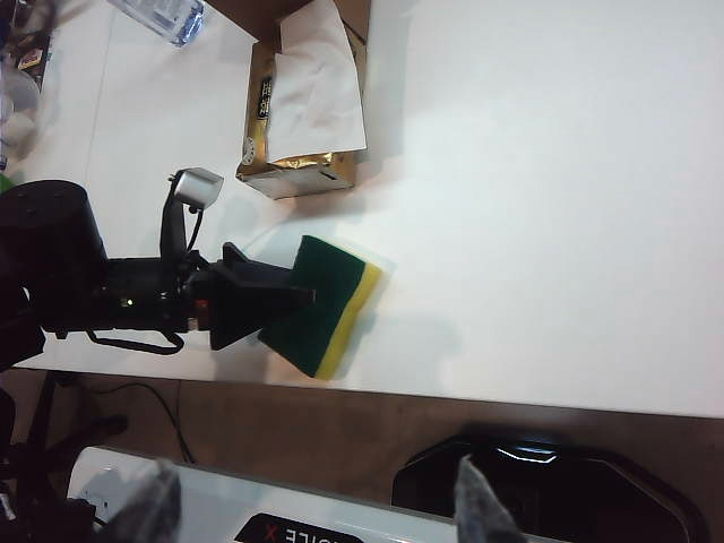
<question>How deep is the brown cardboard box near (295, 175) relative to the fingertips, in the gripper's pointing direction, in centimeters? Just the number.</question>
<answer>35.9</answer>
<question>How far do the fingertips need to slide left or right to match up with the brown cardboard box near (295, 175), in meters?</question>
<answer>left 0.062</answer>
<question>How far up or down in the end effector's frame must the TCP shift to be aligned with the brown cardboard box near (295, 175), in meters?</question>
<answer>down 0.082</answer>
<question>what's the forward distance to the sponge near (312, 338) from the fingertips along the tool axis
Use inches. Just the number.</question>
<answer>10.4</answer>
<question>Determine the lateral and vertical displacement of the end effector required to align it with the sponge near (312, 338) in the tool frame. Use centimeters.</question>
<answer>left 4.2; down 18.4</answer>
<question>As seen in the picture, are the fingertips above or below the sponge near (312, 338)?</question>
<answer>below</answer>
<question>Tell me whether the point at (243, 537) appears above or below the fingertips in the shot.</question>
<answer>below</answer>
